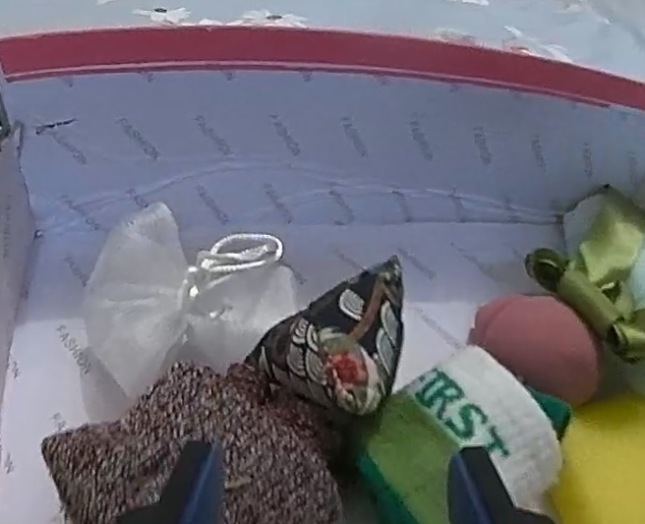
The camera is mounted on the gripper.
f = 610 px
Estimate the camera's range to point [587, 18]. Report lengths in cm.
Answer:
Roughly 66.4 centimeters.
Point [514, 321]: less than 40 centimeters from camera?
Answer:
Yes.
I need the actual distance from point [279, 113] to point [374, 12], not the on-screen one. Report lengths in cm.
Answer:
Roughly 33.5 centimeters.
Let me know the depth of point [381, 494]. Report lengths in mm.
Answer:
Roughly 151 millimeters.
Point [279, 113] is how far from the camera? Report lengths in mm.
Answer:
Roughly 213 millimeters.
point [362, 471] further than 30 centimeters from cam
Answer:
No.
